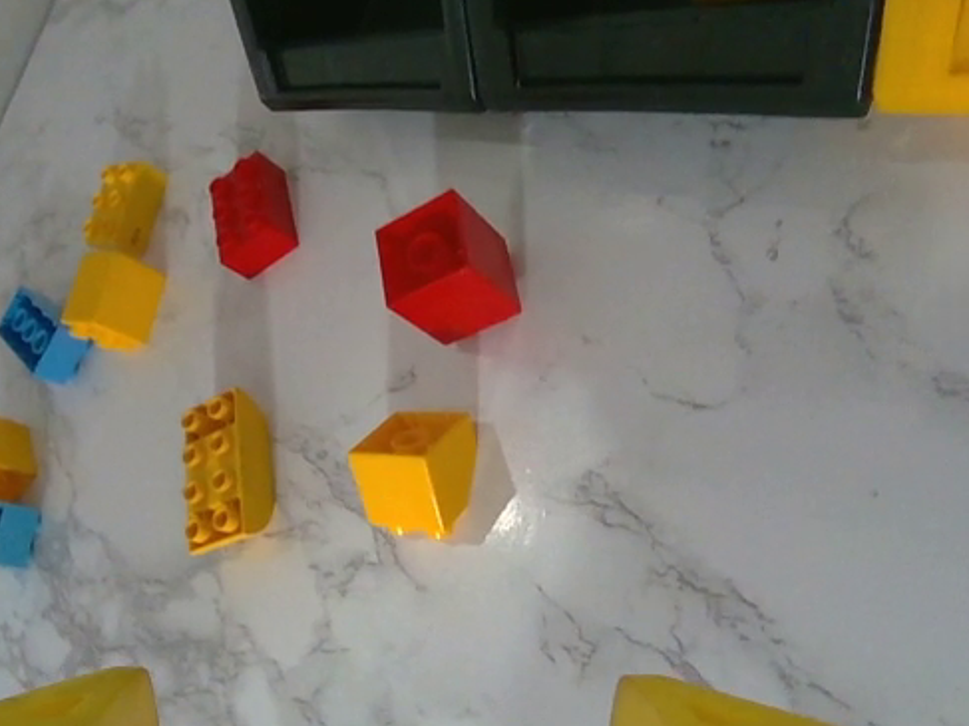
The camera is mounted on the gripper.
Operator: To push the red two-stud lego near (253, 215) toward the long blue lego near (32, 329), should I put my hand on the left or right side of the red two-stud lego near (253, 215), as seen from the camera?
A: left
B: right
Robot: B
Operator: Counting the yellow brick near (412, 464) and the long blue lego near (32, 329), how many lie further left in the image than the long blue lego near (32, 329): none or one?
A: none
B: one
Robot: A
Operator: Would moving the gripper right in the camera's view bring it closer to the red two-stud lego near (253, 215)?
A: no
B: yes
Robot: A
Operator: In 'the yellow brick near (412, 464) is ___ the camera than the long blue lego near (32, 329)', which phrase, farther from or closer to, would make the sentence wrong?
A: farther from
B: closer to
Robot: A
